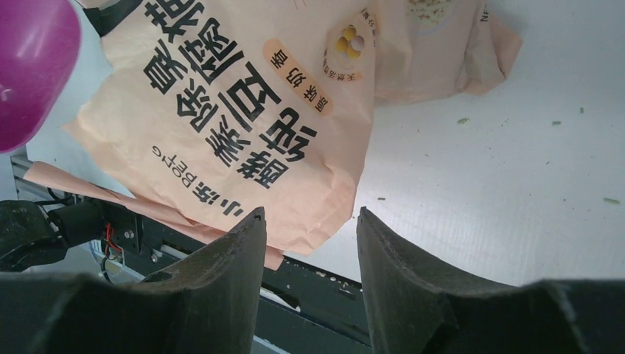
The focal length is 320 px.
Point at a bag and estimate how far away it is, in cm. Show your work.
Location: (224, 122)
Opposite edges: (107, 78), (369, 135)
Apparent span = √((369 − 107)² + (135 − 78)²) = 268 px
Actual span ≈ 15.5 cm
Depth = focal length × actual span / apparent span = 320 × 15.5 / 268 = 18.5 cm
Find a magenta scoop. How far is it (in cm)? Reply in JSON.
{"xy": [40, 25], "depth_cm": 20.6}
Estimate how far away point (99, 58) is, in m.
0.450
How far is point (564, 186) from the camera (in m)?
0.226
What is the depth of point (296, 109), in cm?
16.6
